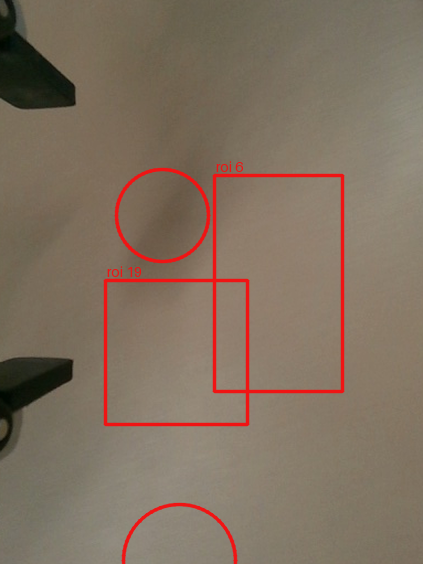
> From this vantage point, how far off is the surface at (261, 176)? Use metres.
Its depth is about 0.209m.
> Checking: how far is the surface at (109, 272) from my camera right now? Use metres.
Maybe 0.221m.
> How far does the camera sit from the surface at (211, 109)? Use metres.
0.211m, roughly.
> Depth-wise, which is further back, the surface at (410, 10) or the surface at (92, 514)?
It's the surface at (92, 514).
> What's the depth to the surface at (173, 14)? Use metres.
0.211m from the camera.
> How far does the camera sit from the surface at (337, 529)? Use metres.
Depth: 0.210m.
